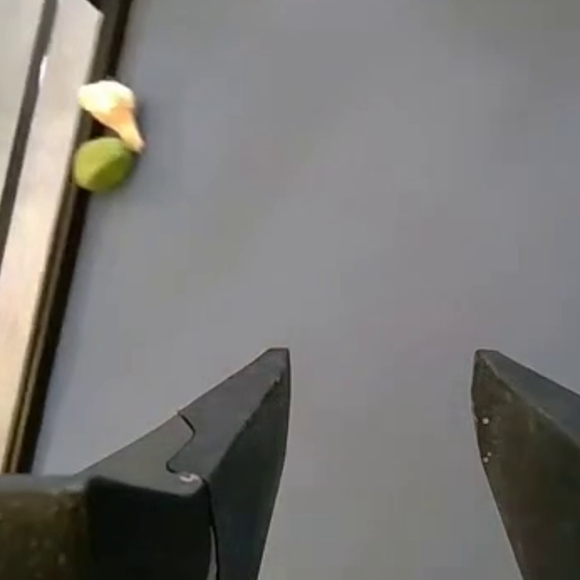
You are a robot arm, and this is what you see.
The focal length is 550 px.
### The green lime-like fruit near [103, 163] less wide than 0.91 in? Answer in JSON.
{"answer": false}

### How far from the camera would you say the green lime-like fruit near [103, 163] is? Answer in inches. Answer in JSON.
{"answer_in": 19.4}

